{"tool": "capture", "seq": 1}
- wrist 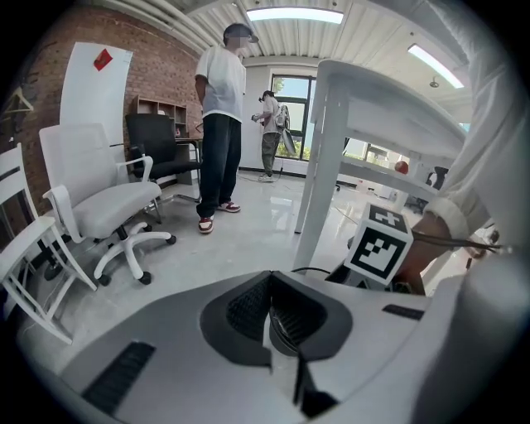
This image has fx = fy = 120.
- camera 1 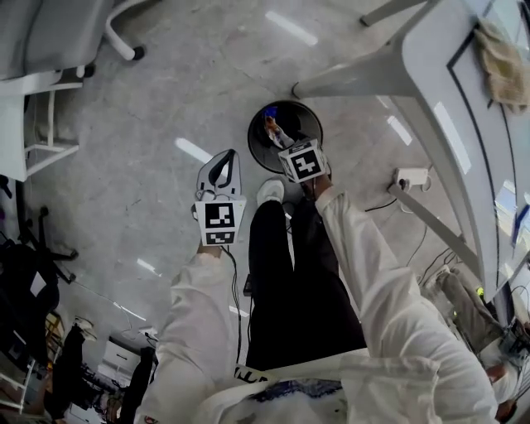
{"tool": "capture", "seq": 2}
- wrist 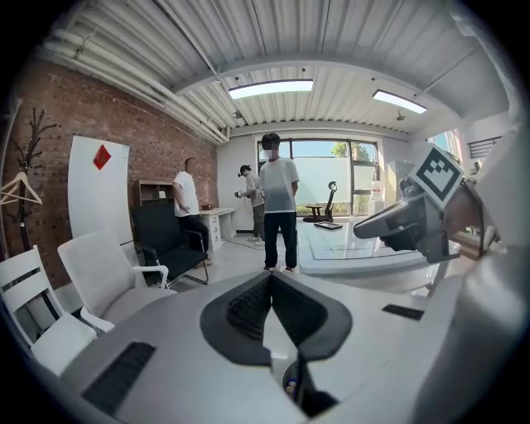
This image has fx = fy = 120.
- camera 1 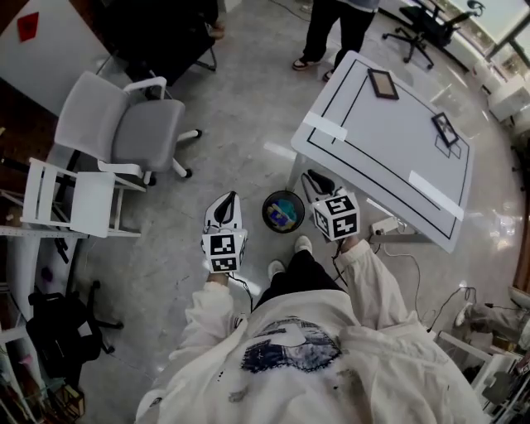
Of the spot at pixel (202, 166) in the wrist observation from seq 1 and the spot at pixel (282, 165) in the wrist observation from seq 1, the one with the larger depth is the spot at pixel (282, 165) in the wrist observation from seq 1.
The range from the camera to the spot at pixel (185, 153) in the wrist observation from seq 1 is 1.6 meters.
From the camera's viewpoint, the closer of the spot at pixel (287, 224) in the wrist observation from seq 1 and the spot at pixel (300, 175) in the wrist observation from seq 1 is the spot at pixel (287, 224) in the wrist observation from seq 1.
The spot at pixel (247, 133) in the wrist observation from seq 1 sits 2.8 meters from the camera.
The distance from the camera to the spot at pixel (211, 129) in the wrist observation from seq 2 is 2.3 meters.
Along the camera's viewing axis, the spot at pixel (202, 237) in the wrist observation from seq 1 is 0.8 meters out.
